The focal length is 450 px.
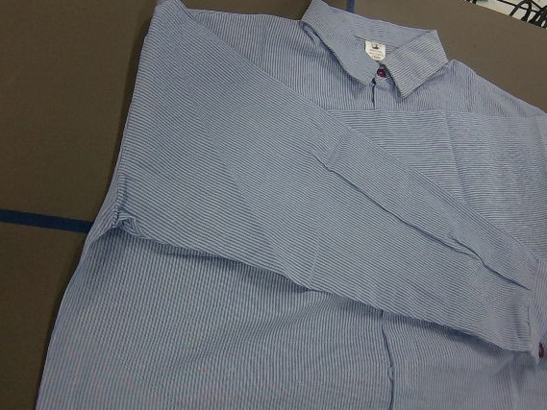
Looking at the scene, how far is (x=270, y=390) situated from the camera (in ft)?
1.136

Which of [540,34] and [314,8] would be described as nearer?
[314,8]

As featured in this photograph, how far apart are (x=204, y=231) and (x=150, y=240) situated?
0.043m

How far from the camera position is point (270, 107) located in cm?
44.3

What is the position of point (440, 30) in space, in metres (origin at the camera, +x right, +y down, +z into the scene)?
(0.218, -0.228, 0.576)

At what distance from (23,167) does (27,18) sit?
0.479ft

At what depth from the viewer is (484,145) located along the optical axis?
52.0 cm

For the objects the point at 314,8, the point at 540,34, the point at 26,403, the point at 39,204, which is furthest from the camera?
the point at 540,34

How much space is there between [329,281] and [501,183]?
257mm

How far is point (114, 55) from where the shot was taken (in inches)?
16.33

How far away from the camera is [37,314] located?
12.61 inches

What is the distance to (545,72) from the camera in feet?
2.020

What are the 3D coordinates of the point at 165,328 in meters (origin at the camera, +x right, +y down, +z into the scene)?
(-0.081, 0.094, 0.341)

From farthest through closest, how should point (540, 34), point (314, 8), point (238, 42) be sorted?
1. point (540, 34)
2. point (314, 8)
3. point (238, 42)

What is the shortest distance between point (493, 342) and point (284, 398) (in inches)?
7.98

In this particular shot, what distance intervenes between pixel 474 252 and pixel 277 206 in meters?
0.213

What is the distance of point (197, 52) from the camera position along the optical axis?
1.441ft

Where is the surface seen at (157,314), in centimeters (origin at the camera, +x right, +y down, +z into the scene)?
(-8.9, 8.4, 34.4)

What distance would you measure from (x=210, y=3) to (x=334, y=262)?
301mm

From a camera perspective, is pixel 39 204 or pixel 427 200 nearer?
pixel 39 204

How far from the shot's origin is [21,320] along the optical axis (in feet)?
1.035

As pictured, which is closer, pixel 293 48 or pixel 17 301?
pixel 17 301

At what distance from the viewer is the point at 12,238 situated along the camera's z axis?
33.3 centimetres
